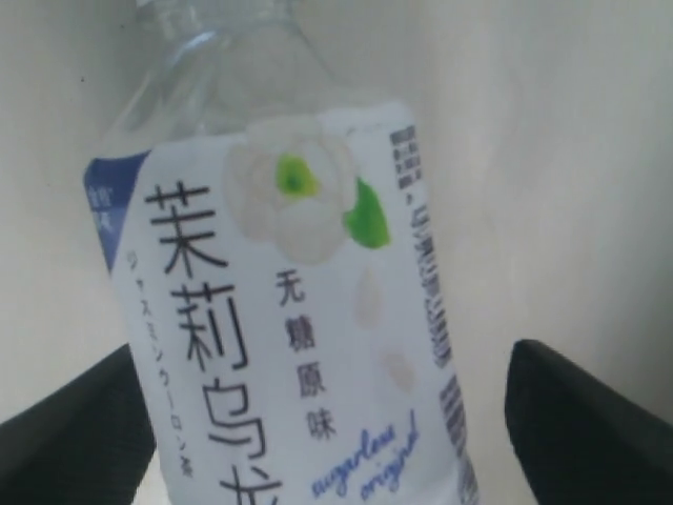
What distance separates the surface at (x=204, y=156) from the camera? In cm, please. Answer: Roughly 7.6 centimetres
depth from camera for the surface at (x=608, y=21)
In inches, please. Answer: Roughly 5.6 inches
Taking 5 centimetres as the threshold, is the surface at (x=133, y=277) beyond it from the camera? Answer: Yep
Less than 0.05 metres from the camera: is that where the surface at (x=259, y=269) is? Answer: Nope
